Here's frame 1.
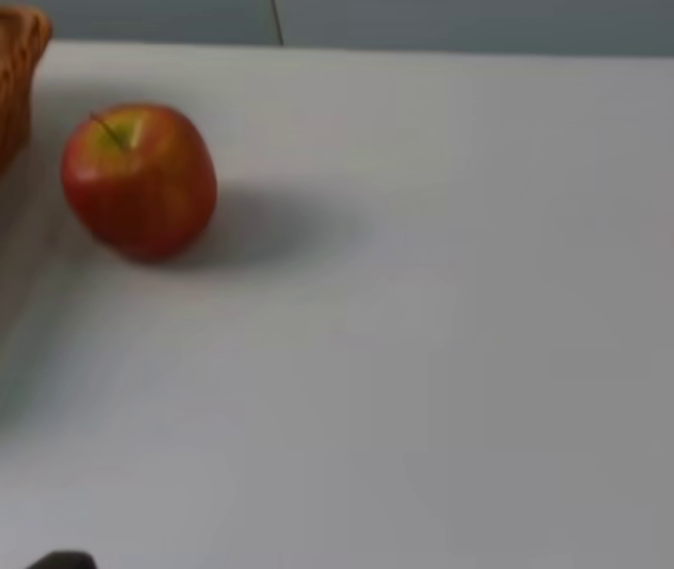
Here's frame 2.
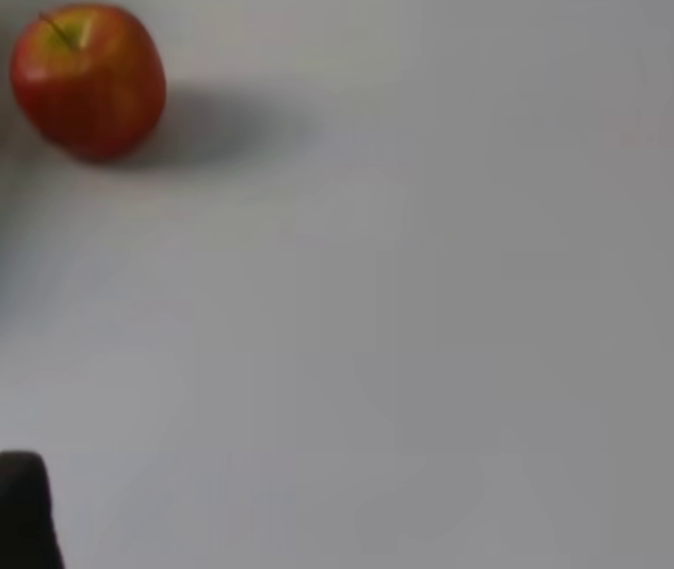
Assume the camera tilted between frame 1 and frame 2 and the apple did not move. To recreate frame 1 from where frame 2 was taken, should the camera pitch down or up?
Up.
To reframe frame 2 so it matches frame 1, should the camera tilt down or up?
Up.
